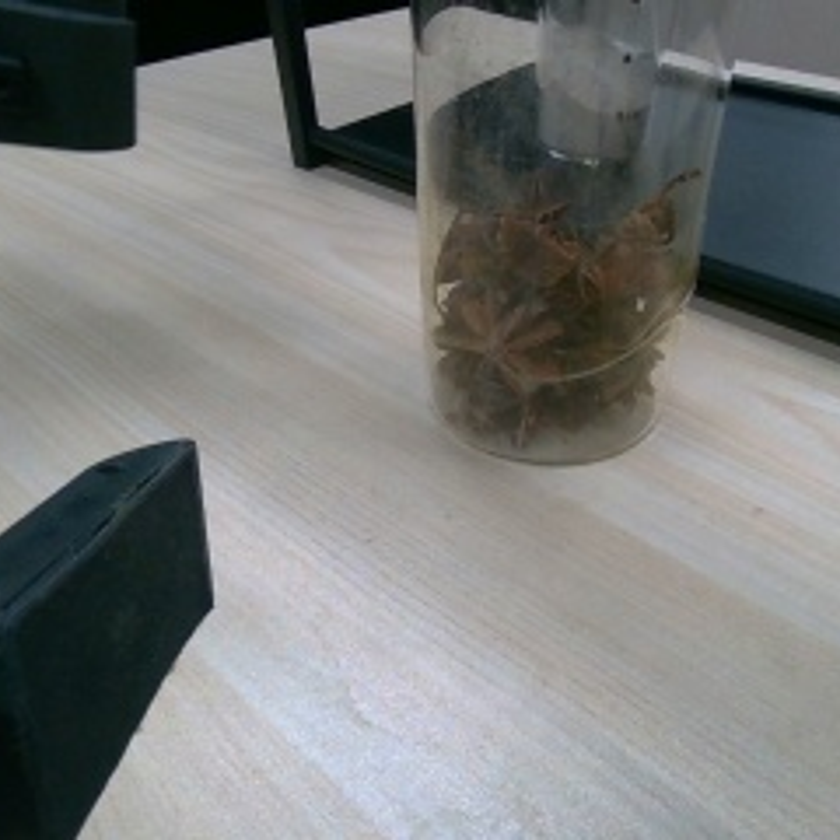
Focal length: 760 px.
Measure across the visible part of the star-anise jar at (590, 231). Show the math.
True size ≈ 6.2 cm
Edge pixels: (421, 231), (698, 231)
Size in the image = 698 - 421 = 277 px
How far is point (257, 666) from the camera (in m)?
0.145
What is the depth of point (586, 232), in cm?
15.7
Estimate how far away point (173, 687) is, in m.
0.142
